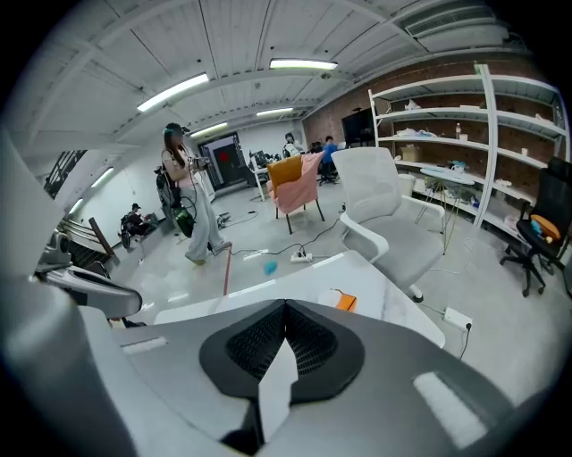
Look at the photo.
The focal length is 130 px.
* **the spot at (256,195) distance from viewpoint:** 4.02 metres
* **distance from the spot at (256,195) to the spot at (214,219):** 2.66 metres
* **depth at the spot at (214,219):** 1.55 metres
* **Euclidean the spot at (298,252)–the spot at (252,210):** 1.90 metres
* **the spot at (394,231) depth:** 0.64 metres
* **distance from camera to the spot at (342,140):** 3.52 metres
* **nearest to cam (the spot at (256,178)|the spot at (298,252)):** the spot at (298,252)
